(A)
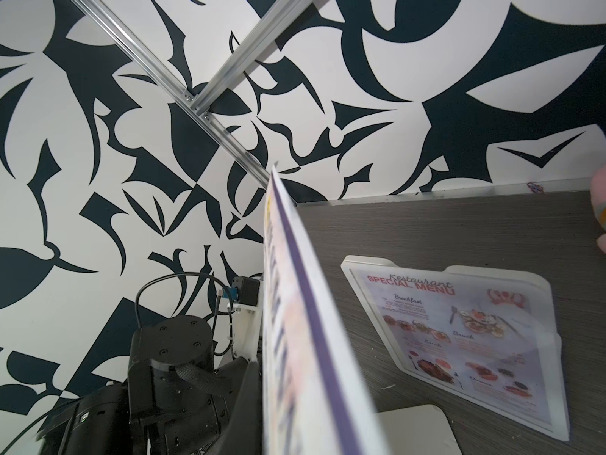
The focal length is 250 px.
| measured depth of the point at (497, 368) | 27.0 cm |
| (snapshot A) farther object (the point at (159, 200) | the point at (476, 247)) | the point at (159, 200) |
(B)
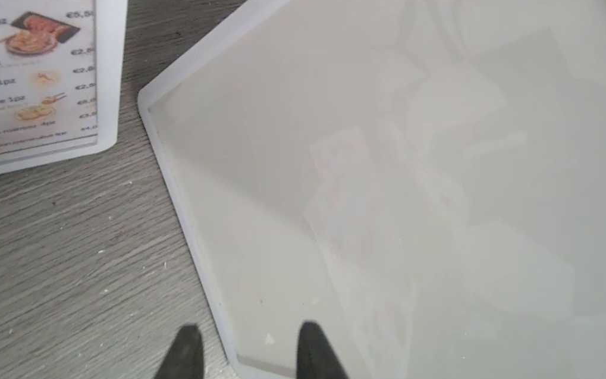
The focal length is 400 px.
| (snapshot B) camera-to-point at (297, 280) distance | 18.9 cm |
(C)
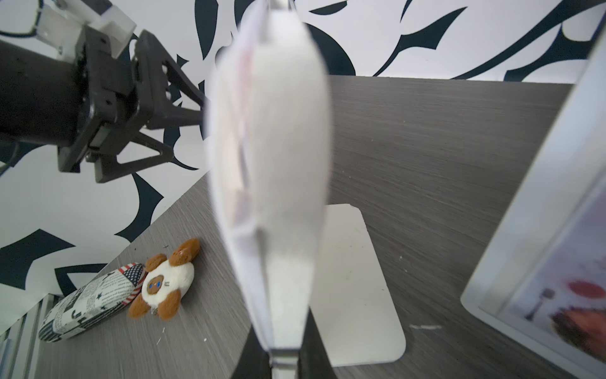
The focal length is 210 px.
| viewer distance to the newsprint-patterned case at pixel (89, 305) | 29.1 cm |
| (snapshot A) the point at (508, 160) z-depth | 45.5 cm |
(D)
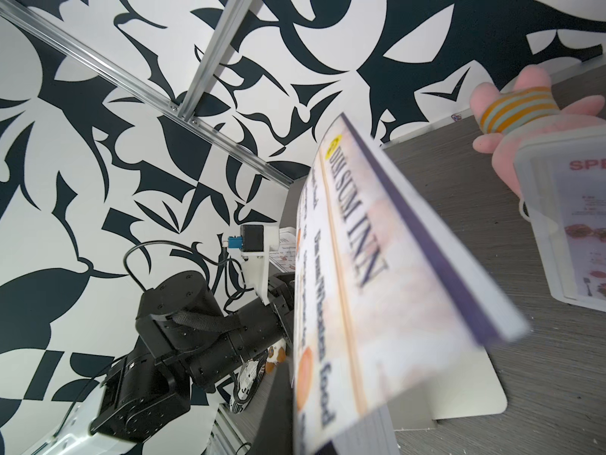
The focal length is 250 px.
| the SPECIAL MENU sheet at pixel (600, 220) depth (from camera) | 19.8 cm |
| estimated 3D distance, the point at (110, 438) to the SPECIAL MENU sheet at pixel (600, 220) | 48.5 cm |
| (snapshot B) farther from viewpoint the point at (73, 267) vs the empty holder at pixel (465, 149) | the point at (73, 267) |
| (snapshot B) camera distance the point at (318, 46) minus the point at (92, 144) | -5.3 cm |
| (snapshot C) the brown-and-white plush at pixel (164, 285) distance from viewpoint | 25.8 cm |
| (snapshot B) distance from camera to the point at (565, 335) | 12.9 cm |
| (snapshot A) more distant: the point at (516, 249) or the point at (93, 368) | the point at (93, 368) |
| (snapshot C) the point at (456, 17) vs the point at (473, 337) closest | the point at (473, 337) |
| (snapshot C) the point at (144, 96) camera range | 13.9 cm |
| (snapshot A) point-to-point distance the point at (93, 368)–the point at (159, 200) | 39.1 cm |
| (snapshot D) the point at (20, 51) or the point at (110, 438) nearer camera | the point at (110, 438) |
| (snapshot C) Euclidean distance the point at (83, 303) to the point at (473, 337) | 45.0 cm |
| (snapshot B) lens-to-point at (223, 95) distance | 17.9 cm |
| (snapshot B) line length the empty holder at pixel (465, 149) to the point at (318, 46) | 5.8 cm |
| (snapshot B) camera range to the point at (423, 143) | 13.4 cm |
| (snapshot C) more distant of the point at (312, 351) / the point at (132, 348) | the point at (132, 348) |
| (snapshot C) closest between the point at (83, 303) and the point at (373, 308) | the point at (373, 308) |
